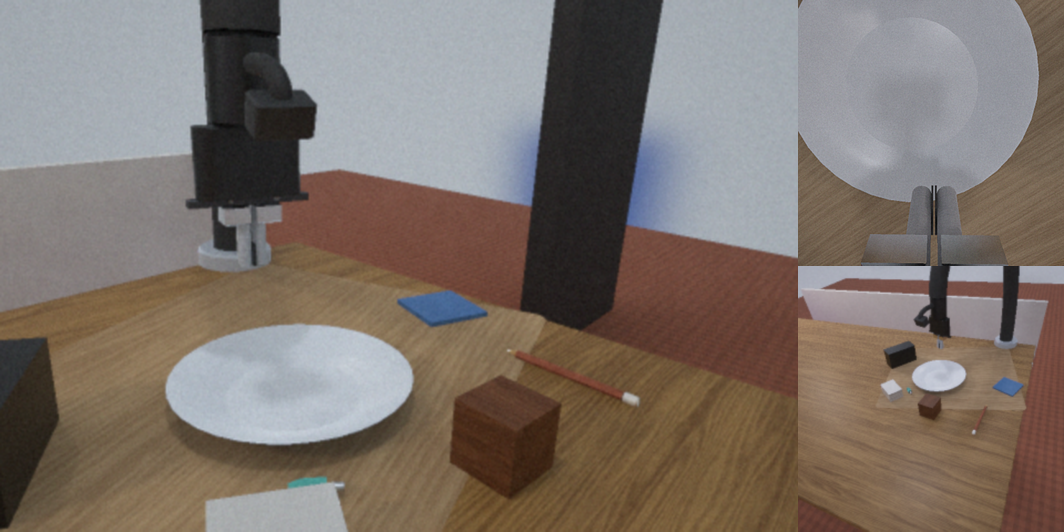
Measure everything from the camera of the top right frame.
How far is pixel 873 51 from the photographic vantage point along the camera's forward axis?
0.19 metres

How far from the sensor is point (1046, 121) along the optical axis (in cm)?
20.9

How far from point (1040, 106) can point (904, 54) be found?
0.12 meters

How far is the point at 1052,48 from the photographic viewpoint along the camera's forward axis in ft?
0.63

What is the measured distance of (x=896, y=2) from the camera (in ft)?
0.57

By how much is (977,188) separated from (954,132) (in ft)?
0.19

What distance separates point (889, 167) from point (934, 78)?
82 millimetres

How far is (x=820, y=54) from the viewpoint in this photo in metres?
0.18

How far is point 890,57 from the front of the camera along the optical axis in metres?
0.19

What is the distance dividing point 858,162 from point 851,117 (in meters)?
0.04

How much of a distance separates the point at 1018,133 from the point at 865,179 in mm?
128

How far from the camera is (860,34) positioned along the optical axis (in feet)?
0.61

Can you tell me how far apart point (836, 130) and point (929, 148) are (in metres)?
0.08

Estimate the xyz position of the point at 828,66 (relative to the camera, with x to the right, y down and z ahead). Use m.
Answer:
(-0.077, -0.050, 0.188)

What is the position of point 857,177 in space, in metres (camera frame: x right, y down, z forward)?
(-0.061, 0.037, 0.207)

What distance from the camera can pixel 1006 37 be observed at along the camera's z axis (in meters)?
0.17

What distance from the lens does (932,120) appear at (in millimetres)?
206

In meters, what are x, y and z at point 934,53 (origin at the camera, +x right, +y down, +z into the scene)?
(0.003, -0.060, 0.190)
